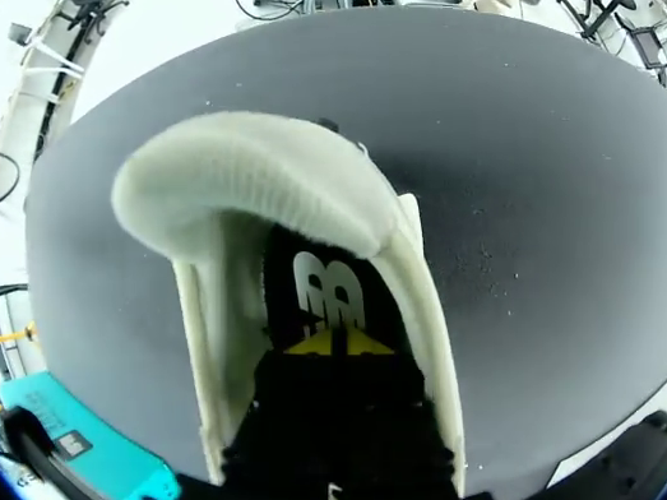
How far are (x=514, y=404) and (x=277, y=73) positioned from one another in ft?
0.917

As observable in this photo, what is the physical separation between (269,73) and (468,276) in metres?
0.179

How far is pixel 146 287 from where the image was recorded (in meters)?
0.169

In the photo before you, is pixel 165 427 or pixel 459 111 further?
pixel 165 427

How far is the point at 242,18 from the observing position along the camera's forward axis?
0.585 metres

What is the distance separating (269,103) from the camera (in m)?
0.150

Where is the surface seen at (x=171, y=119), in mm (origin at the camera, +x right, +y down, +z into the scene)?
(-127, -99, 163)

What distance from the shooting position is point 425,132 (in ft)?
0.448

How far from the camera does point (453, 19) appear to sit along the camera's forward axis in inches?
5.06

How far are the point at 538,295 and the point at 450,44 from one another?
175 mm

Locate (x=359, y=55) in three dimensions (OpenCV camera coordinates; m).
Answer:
(0.016, -0.125, 0.141)

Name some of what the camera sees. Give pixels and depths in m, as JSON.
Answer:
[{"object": "mat", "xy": [535, 161], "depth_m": 0.126}]

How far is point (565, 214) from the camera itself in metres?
0.124

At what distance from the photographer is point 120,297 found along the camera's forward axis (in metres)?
0.176

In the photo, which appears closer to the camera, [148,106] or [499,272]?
[499,272]

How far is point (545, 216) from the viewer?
126 mm

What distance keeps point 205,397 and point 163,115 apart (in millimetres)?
204

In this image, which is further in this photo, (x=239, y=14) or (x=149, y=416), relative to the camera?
(x=239, y=14)
